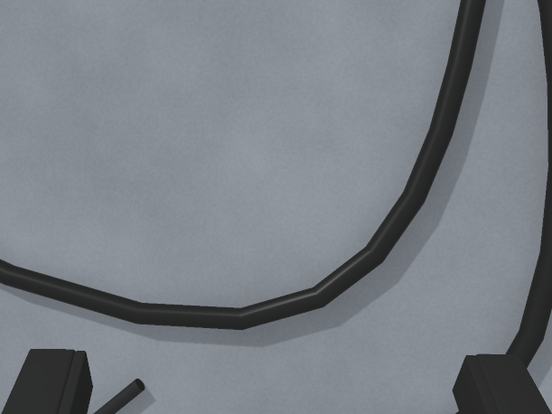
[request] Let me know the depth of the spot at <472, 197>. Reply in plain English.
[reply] Roughly 15.8 cm.
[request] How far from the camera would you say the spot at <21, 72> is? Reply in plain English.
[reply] I'd say 16.8 cm.
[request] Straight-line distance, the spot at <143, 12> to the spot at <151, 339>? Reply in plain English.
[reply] ~9.2 cm
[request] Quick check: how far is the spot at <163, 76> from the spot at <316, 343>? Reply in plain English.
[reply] approx 8.5 cm
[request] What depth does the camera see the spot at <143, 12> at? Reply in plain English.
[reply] Depth: 16.4 cm.
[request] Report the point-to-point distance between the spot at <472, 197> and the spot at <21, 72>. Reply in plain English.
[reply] Straight line: 13.0 cm.
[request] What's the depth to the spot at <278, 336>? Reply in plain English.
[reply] 16.5 cm from the camera.
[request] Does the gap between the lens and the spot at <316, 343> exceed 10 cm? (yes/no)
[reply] Yes.
